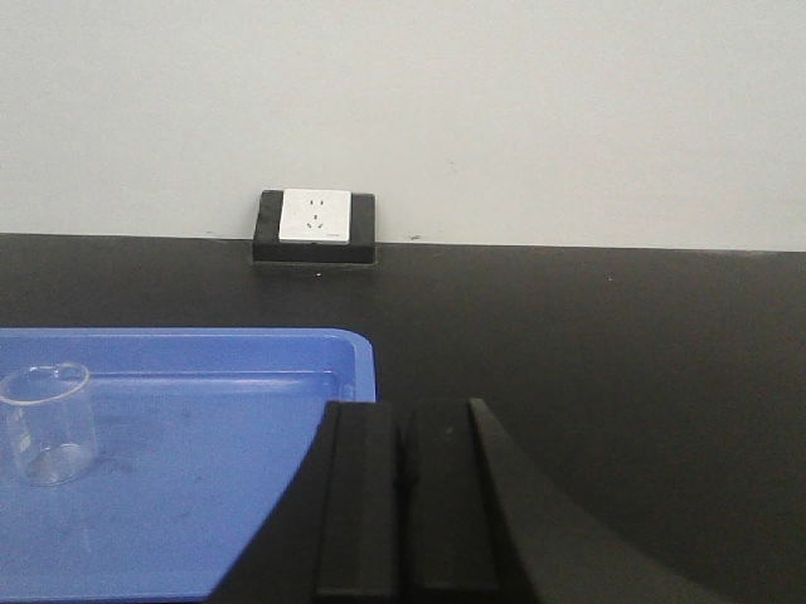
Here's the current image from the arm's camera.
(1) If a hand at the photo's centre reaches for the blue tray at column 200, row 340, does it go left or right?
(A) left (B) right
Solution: (A) left
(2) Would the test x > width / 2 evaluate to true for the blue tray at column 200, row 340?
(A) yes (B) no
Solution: (B) no
